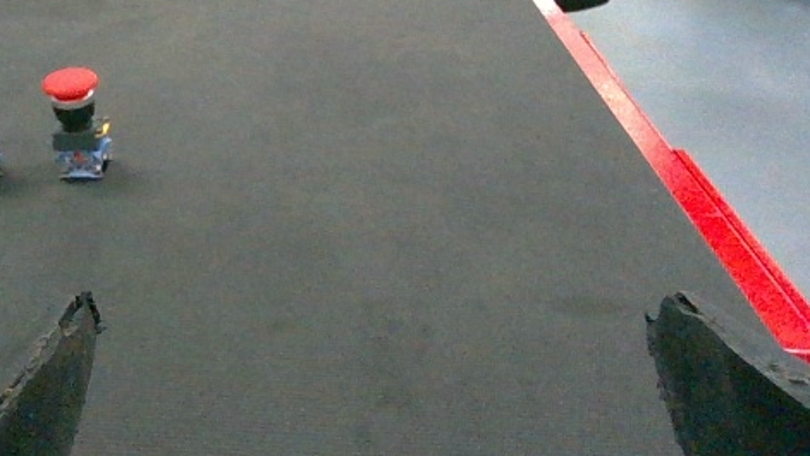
1. How far ahead of the fingertips, along the gripper's axis, is the red edge strip located at x=759, y=276?
About 27.3 cm
2. Tell me the sideways distance I'd have to cover to line up with the red edge strip located at x=759, y=276.
27.7 cm to the right
